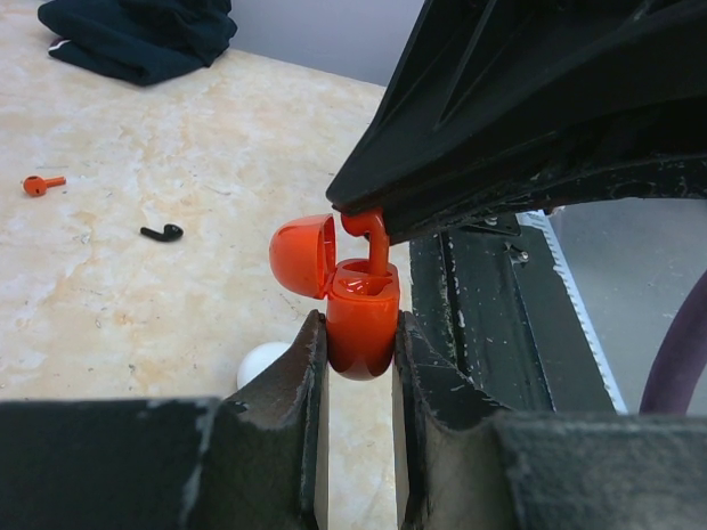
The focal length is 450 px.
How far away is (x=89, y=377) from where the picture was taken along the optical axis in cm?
27.0

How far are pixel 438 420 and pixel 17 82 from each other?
59.8cm

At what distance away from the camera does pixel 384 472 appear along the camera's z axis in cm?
26.8

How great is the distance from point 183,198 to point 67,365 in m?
0.18

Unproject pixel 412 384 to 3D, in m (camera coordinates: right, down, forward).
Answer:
(0.012, 0.025, 0.092)

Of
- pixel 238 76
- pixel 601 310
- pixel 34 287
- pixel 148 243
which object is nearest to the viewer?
pixel 34 287

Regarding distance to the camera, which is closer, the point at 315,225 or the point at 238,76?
the point at 315,225

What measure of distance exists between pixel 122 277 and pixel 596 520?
1.154ft

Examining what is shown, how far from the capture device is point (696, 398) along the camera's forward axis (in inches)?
14.35

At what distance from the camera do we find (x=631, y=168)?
0.357 ft

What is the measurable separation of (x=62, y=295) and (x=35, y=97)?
0.29 meters

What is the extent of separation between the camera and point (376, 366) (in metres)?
0.12

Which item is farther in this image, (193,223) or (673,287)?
(673,287)

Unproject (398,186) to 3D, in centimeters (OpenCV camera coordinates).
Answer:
(1.3, -2.2, 12.4)

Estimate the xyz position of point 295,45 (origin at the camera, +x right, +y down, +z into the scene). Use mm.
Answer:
(-93, -357, 722)

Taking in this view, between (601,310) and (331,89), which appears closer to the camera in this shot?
(601,310)

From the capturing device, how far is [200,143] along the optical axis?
474 millimetres

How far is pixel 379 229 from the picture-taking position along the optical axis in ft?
0.45

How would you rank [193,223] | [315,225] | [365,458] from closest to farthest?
[315,225] → [365,458] → [193,223]

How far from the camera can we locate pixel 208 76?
23.16 inches

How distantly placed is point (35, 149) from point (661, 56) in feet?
1.58

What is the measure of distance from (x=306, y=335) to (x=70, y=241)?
1.014 ft

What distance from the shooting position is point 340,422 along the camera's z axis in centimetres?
28.5
